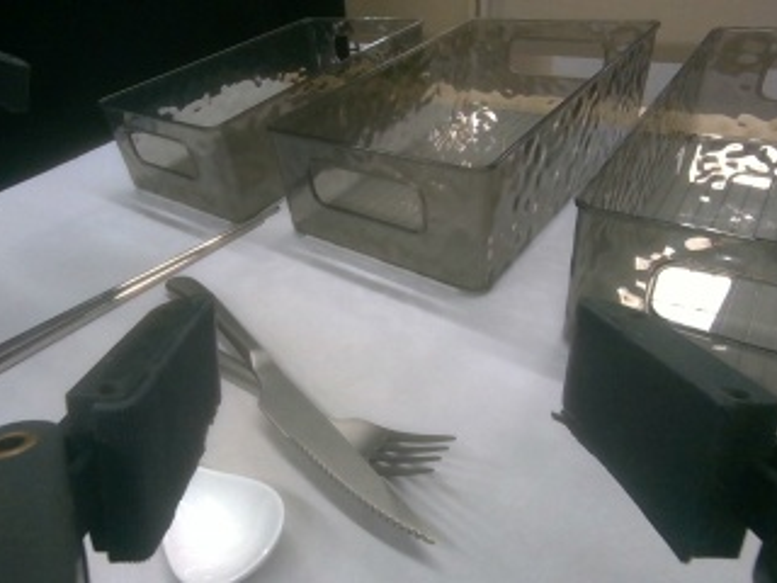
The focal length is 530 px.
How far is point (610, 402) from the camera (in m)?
0.083
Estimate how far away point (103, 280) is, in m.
0.359
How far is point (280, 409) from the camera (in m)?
0.240
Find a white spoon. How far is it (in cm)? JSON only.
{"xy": [229, 521], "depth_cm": 20.8}
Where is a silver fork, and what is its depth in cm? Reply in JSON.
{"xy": [399, 453], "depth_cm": 22.0}
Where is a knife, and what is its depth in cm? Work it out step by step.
Location: (292, 414)
Endpoints: (279, 431), (312, 401)
Size in pixels = √((312 - 279)² + (431 - 401)²) = 45 px
Real size ≈ 2.0 cm
Depth = focal length · real size / size in pixels = 530 · 2.0 / 45 = 23.6 cm
